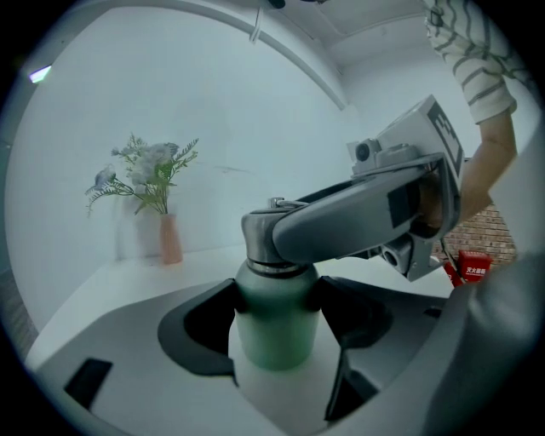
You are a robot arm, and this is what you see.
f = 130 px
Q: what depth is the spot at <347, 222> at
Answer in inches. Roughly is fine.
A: 2 inches, roughly.
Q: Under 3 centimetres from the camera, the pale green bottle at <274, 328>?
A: No
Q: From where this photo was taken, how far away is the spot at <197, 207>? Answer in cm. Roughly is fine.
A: Roughly 38 centimetres.
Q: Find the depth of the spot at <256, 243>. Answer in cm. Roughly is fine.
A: Roughly 9 centimetres from the viewpoint.
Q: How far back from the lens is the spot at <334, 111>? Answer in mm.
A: About 1048 millimetres from the camera.
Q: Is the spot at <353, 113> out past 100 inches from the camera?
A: No
